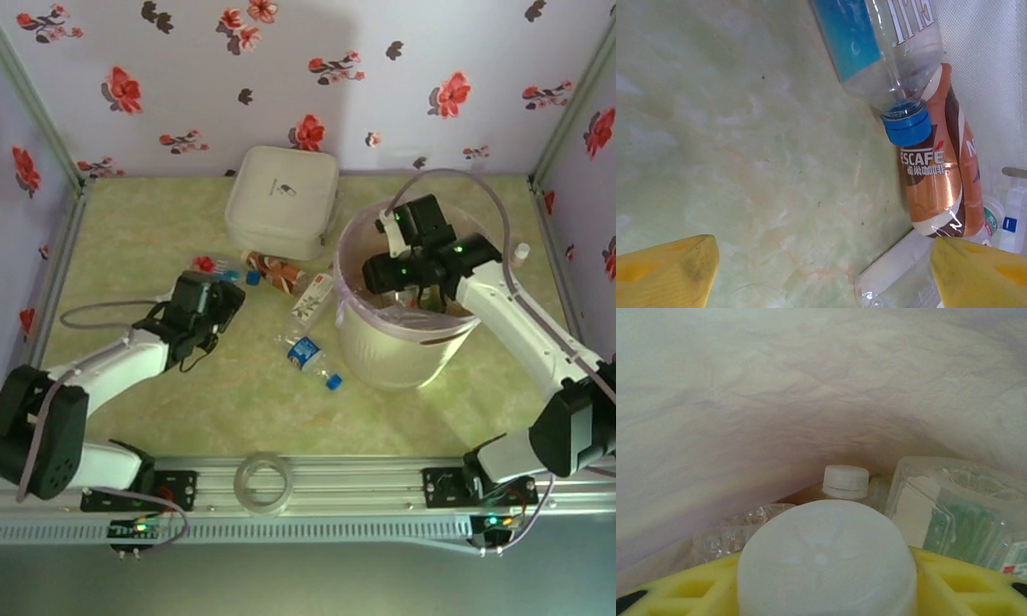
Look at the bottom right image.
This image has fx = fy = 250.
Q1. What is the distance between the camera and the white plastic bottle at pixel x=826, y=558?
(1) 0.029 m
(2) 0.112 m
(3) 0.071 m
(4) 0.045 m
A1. (3) 0.071 m

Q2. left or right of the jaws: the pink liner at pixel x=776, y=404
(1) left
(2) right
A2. (1) left

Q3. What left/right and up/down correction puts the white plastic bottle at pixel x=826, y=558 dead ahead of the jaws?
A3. 0.001 m to the left, then 0.017 m up.

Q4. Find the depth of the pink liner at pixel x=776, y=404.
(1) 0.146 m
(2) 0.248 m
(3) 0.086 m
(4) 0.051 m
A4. (3) 0.086 m

